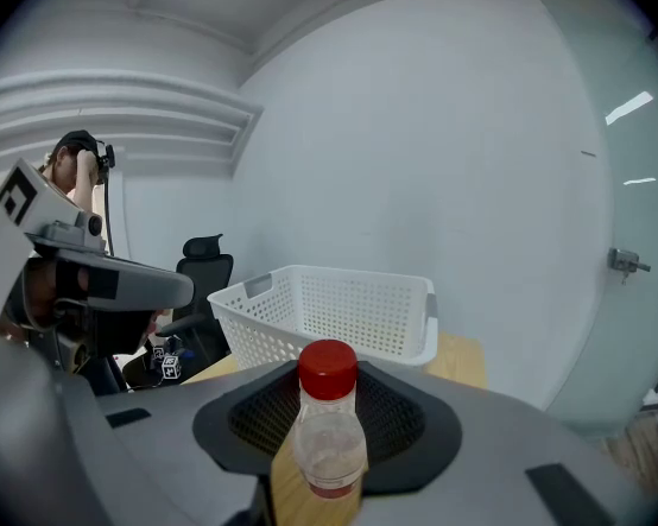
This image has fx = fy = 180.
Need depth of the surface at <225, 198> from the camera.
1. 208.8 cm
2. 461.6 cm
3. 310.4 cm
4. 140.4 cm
4
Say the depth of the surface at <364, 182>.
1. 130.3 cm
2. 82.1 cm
2
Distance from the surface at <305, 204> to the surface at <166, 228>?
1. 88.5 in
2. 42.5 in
2
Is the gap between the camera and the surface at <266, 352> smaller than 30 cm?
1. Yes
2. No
1
